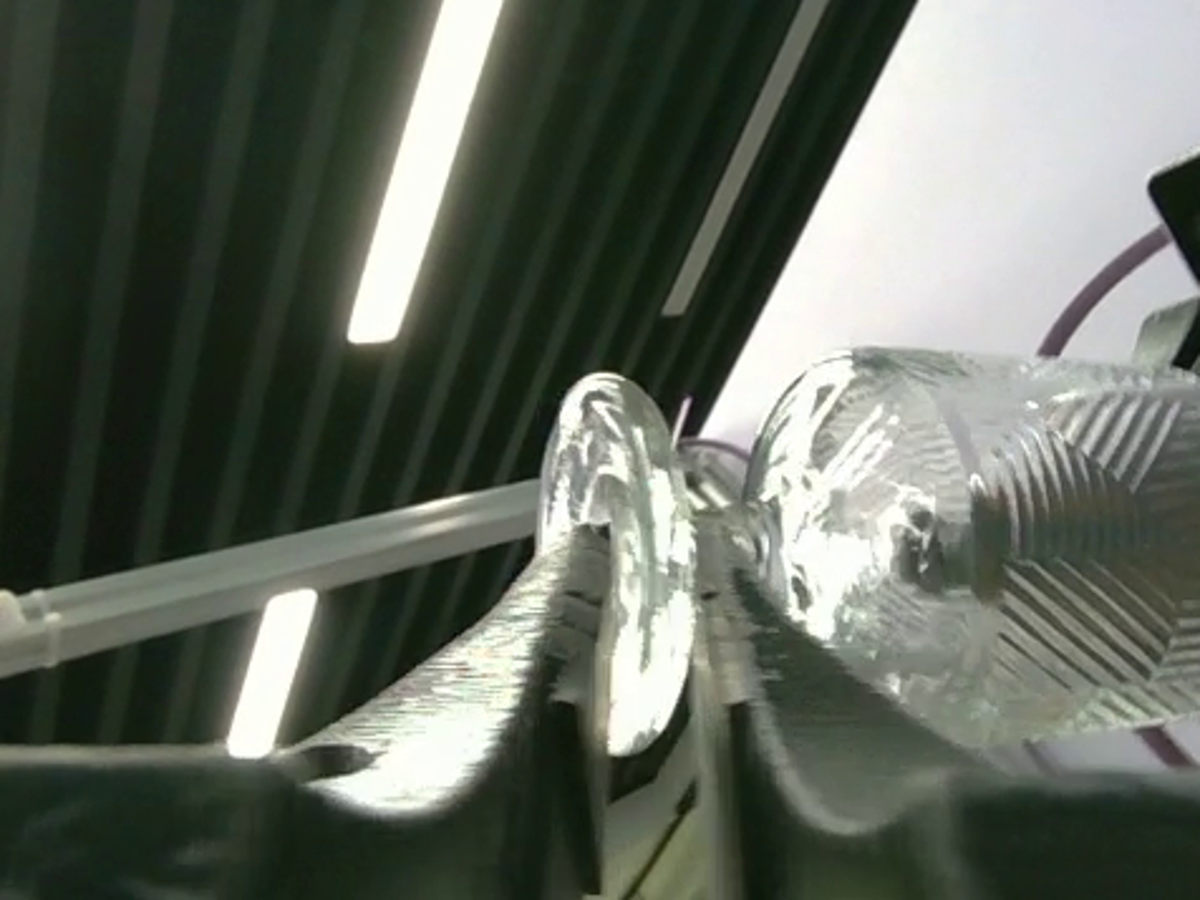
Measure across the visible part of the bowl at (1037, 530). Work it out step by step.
True span ≈ 6.8 cm
Opposite edges: (1003, 746), (1027, 359)
Apparent span = √((1027 − 1003)² + (746 − 359)²) = 388 px
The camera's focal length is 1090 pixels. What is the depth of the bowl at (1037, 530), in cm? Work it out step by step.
Depth = focal length × true span ÷ apparent span = 1090 × 6.8 ÷ 388 = 19.1 cm
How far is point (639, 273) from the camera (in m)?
2.52
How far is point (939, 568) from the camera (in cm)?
17.2
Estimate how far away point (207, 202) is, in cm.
179.2
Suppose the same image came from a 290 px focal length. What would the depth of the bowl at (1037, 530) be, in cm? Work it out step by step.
Depth = focal length × true span ÷ apparent span = 290 × 6.8 ÷ 388 = 5.1 cm
